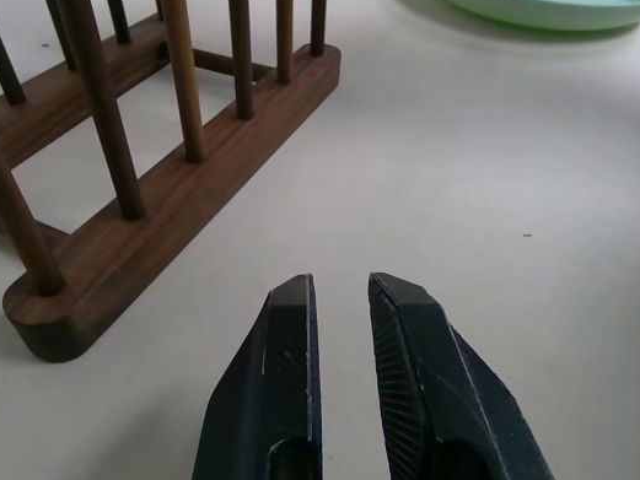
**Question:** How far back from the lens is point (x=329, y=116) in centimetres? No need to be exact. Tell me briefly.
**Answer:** Estimated at 27 centimetres.

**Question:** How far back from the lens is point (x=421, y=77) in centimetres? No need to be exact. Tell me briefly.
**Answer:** Estimated at 30 centimetres.

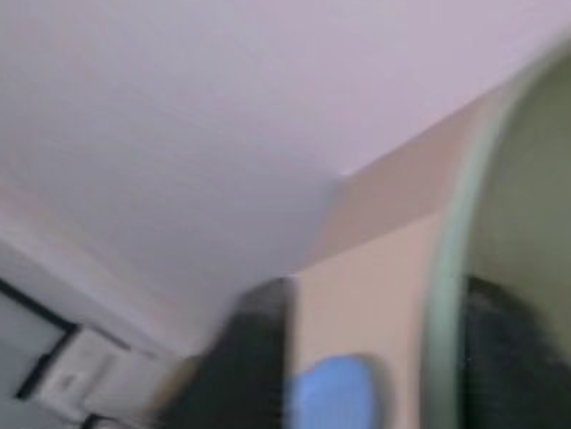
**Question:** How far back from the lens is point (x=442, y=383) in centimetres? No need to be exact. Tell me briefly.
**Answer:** Estimated at 8 centimetres.

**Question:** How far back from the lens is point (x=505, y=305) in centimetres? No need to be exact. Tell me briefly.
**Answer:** Estimated at 8 centimetres.

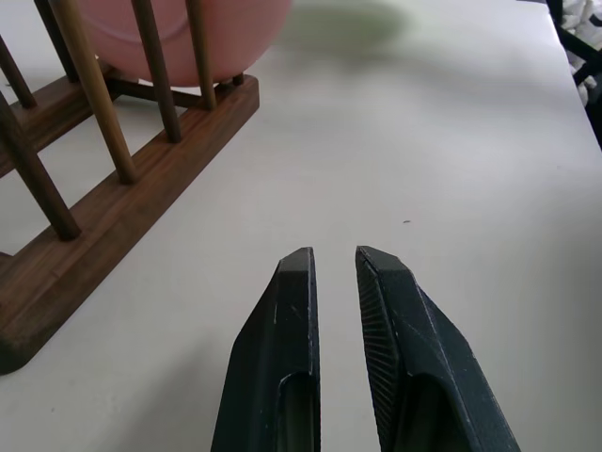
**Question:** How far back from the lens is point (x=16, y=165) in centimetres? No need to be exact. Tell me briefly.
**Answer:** Estimated at 13 centimetres.

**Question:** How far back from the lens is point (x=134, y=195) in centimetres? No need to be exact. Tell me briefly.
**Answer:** Estimated at 18 centimetres.

